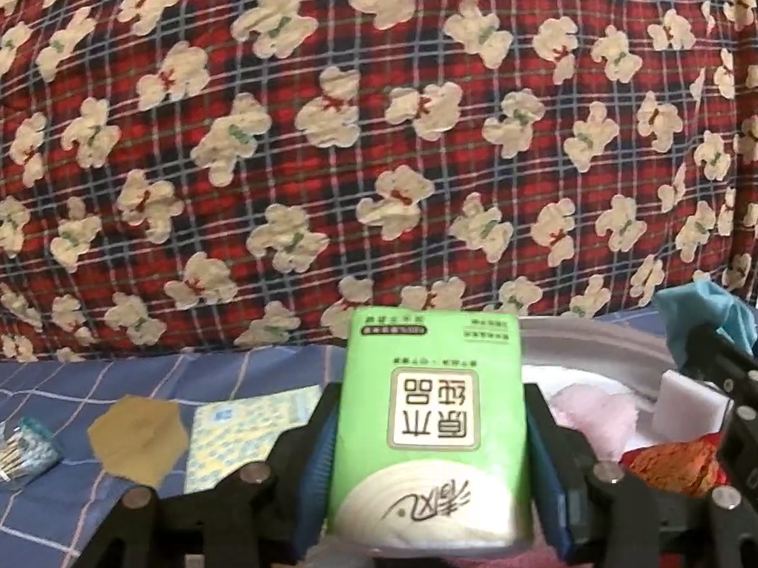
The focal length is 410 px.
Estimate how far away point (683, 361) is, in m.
0.157
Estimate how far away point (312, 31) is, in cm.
30.7
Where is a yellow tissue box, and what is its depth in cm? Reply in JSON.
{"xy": [231, 432], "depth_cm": 21.5}
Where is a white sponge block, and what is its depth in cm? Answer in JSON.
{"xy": [688, 411], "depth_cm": 24.0}
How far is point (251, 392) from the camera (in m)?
0.346
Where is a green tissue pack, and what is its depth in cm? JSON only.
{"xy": [429, 453], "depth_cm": 9.2}
